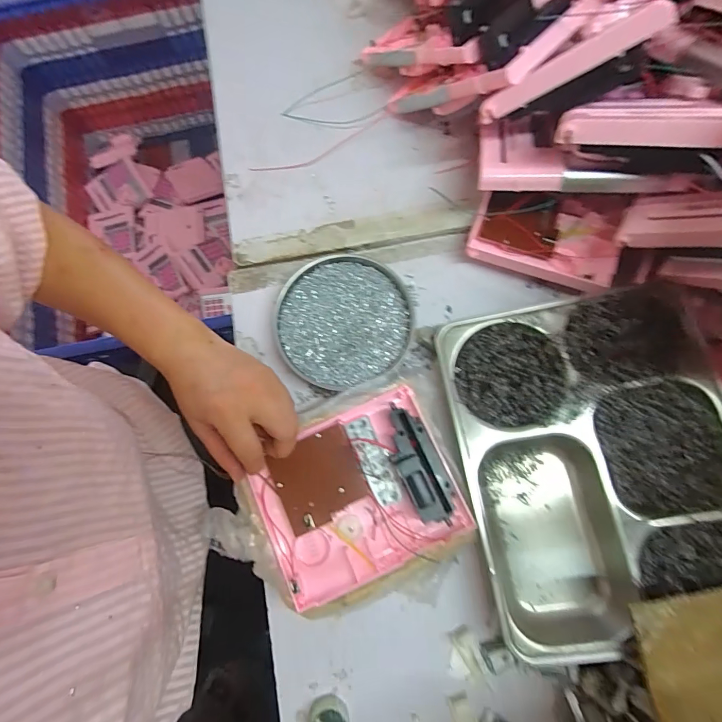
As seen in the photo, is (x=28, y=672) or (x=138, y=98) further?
(x=138, y=98)

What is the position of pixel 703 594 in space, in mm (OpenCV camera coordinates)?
(240, 164, 295)

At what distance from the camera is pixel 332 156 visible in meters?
0.44

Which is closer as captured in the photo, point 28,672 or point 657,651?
point 28,672

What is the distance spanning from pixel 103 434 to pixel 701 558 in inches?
17.92

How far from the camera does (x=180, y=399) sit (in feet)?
1.05

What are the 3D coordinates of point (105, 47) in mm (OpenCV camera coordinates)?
(-628, -771, 931)

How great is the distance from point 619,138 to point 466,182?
156 mm

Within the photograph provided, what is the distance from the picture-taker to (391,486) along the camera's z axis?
348 millimetres

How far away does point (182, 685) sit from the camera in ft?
1.06

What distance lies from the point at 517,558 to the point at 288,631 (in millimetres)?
216

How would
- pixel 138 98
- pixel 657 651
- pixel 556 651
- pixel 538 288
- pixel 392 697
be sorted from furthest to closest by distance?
pixel 138 98 > pixel 538 288 > pixel 392 697 > pixel 556 651 > pixel 657 651

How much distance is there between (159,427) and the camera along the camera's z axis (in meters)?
0.39

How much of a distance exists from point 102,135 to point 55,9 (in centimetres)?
34.7

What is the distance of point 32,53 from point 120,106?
212mm

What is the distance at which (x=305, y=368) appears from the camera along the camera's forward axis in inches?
15.39

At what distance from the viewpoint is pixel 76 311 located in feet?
1.15

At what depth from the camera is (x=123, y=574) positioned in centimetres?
25.0

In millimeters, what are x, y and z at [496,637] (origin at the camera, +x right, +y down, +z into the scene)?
(119, 244, 361)

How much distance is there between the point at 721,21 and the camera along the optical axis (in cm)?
31.3

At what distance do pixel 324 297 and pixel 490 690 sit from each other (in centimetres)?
38.3

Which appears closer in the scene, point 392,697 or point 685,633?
point 685,633

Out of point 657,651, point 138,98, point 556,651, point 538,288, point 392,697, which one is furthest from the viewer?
point 138,98
